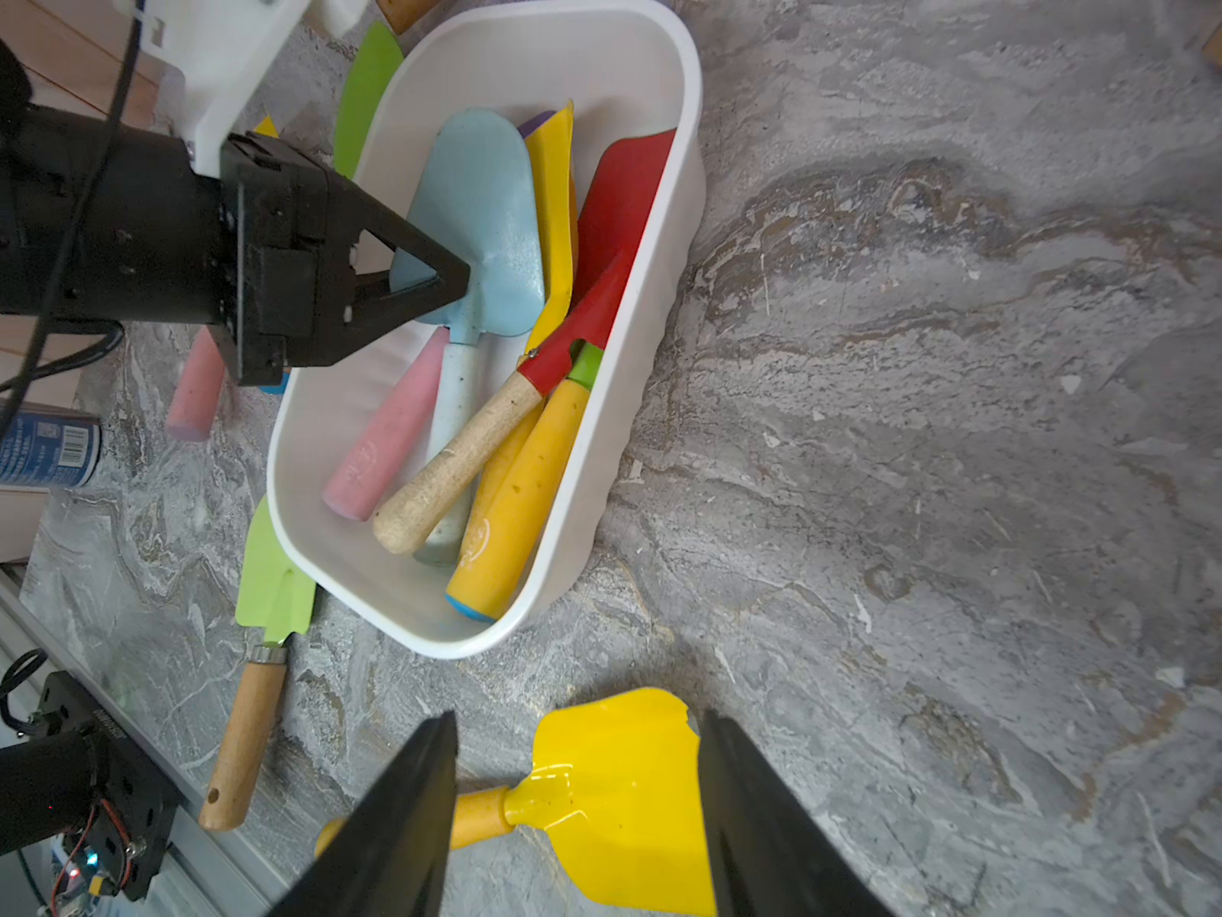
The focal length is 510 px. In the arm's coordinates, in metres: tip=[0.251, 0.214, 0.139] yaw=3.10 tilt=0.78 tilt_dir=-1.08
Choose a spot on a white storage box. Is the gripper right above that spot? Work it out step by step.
White storage box: at (608, 55)
Going straight down, the gripper lands at: (726, 642)
Error right in the picture ≈ -0.032 m
Error up in the picture ≈ 0.233 m
Picture right, in the arm's axes = (cos(yaw), sin(yaw)) = (cos(3.10), sin(3.10)) = (-0.999, 0.042)
Picture up, in the arm's axes = (-sin(yaw), cos(yaw)) = (-0.042, -0.999)
Move = error right · picture right + error up · picture up = -0.032 · (-0.999, 0.042) + 0.233 · (-0.042, -0.999) = (0.022, -0.234) m
Target = tip + move = (0.251, 0.214) + (0.022, -0.234) = (0.273, -0.020) m
Length of the move = √(0.022² + (-0.234)²) = 0.235 m
Lined up (within 0.02 m)? 0.235 ≥ 0.02, so no
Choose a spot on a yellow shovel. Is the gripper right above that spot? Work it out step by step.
Yellow shovel: at (608, 791)
Going straight down, the gripper lands at: (726, 642)
Error right in the picture ≈ -0.050 m
Error up in the picture ≈ -0.059 m
Picture right, in the arm's axes = (cos(yaw), sin(yaw)) = (cos(3.10), sin(3.10)) = (-0.999, 0.042)
Picture up, in the arm's axes = (-sin(yaw), cos(yaw)) = (-0.042, -0.999)
Move = error right · picture right + error up · picture up = -0.050 · (-0.999, 0.042) + (-0.059) · (-0.042, -0.999) = (0.052, 0.057) m
Target = tip + move = (0.251, 0.214) + (0.052, 0.057) = (0.303, 0.271) m
Length of the move = √(0.052² + 0.057²) = 0.077 m
Lined up (within 0.02 m)? 0.077 ≥ 0.02, so no
